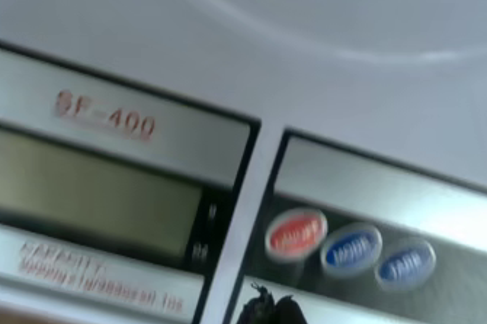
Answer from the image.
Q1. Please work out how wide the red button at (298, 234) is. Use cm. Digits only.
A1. 1.4

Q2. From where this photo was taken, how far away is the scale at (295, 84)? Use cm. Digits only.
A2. 11.0

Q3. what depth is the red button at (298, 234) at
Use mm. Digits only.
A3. 116

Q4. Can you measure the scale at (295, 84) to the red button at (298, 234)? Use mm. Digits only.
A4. 36

